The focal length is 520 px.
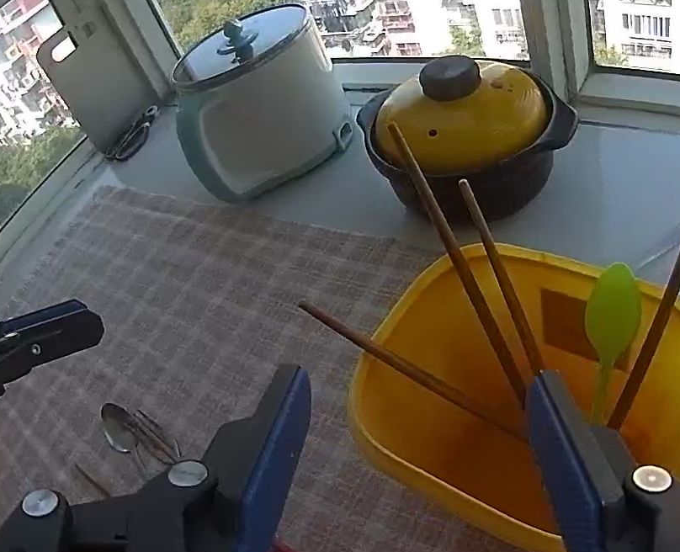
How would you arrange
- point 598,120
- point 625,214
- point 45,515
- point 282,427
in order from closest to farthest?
point 45,515 < point 282,427 < point 625,214 < point 598,120

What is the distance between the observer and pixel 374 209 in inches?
19.31

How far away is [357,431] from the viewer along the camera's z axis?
199 mm

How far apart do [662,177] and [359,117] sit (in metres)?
0.283

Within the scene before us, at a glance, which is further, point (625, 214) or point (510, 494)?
point (625, 214)

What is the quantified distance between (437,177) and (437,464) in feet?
0.680

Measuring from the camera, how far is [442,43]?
56.4cm

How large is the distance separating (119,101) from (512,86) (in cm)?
70.7

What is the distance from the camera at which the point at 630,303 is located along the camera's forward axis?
0.617ft

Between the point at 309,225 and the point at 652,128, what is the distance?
356mm

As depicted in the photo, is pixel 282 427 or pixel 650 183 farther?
pixel 650 183

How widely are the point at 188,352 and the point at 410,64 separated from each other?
425 millimetres

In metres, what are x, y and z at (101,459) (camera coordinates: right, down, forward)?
(-0.222, 0.169, 0.419)

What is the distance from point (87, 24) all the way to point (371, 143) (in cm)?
63.6

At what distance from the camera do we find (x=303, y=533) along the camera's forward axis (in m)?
0.318

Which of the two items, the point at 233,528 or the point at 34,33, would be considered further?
the point at 34,33

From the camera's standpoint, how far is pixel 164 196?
25.73 inches

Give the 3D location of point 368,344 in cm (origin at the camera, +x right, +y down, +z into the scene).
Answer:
(1.2, 3.0, 22.1)

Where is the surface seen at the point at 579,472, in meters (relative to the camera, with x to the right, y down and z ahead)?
(0.040, 0.035, 0.078)

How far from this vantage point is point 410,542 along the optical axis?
0.950ft

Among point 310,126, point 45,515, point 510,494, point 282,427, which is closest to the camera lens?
point 45,515

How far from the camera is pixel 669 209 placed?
0.363 metres

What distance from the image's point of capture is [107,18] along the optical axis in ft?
2.463
